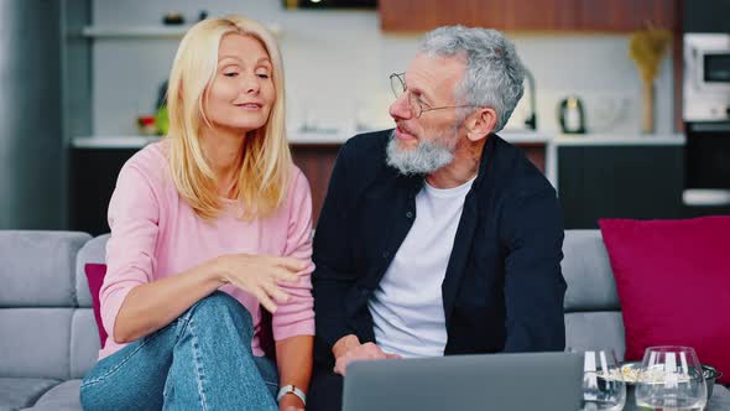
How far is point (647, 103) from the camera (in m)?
5.945
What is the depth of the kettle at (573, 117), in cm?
589.5
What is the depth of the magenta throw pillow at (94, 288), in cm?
243.4
